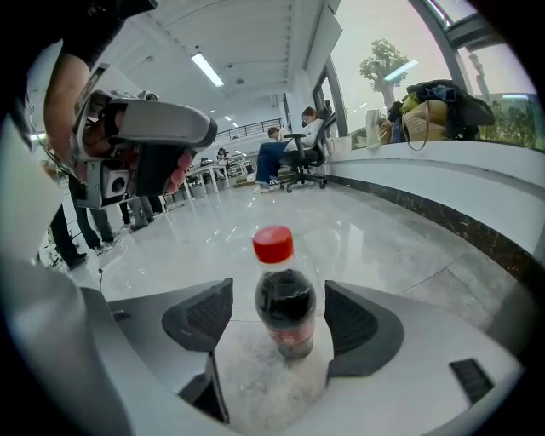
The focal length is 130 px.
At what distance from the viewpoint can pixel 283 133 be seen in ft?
5.85

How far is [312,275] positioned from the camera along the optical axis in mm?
336

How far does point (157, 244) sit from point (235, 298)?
79.3 centimetres

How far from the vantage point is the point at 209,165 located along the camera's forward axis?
107.19 inches

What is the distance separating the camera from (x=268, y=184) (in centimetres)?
168.6

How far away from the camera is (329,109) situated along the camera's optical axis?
4.039 ft

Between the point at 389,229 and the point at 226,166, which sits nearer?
the point at 389,229

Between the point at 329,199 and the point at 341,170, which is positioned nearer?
the point at 329,199

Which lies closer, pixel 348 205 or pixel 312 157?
pixel 348 205

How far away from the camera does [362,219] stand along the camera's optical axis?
1.947 ft

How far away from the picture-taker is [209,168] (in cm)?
273.2

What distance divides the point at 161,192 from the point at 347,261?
0.45 metres

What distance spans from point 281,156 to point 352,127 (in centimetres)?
106.9

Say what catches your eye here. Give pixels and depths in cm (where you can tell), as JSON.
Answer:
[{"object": "pale marble floor", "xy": [226, 249], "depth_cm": 53.5}, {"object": "soda bottle", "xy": [286, 311]}]

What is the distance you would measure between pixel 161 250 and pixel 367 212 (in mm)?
1221

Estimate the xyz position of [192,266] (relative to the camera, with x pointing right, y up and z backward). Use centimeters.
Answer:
(-32.9, -19.4, -43.6)

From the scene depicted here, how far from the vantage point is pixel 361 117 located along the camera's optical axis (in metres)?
1.15

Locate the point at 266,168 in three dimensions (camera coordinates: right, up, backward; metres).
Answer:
(-0.138, 0.643, -1.607)
